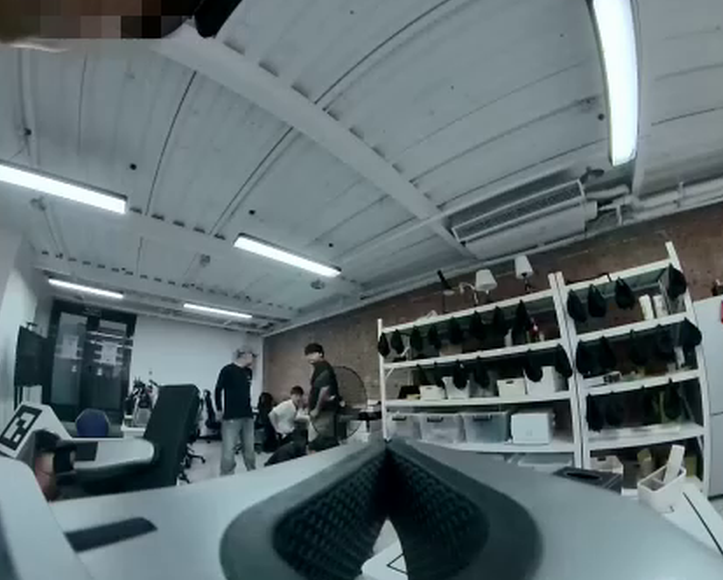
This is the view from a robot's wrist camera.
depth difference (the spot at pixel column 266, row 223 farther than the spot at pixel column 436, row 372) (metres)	0.43
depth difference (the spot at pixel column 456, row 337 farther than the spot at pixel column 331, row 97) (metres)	0.97
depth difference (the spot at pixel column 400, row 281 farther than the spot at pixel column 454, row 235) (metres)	1.34
